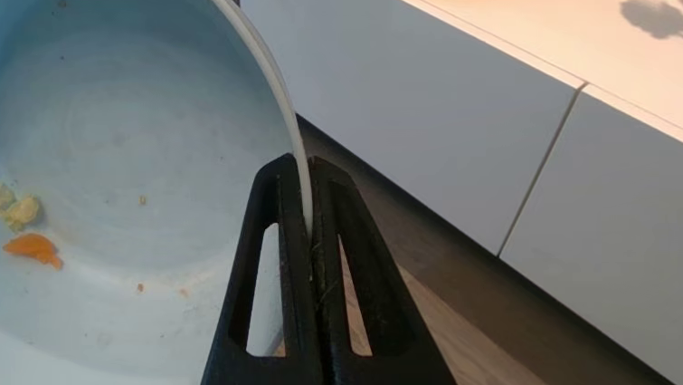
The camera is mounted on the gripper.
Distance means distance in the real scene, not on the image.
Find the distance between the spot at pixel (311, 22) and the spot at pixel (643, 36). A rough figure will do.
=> 44 cm
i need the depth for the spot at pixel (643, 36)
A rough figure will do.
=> 74 cm
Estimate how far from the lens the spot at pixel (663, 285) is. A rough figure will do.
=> 71 cm
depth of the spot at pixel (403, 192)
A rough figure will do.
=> 110 cm
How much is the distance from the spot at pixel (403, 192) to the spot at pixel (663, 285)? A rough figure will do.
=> 47 cm
